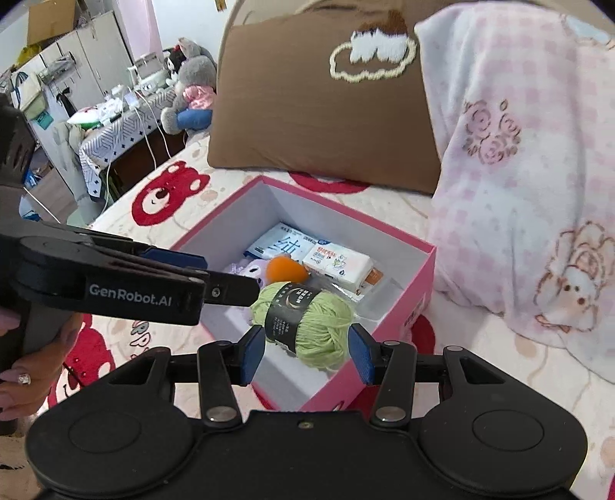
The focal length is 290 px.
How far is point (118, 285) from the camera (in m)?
0.091
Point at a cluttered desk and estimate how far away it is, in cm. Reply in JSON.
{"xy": [115, 123], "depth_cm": 93.1}
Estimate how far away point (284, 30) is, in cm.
42.6
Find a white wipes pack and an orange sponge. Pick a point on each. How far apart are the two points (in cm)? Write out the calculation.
White wipes pack: pixel (338, 265), depth ≈ 33.8 cm
Orange sponge: pixel (286, 269), depth ≈ 35.3 cm
Offset across the image ≈ 6.2 cm
Depth offset = 35.3 − 33.8 = 1.5 cm
Distance = √(offset across the image² + depth offset²) = √(6.2² + 1.5²) = 6.4 cm
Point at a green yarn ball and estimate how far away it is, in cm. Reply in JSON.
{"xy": [308, 327], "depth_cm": 28.4}
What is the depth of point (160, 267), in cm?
11.7
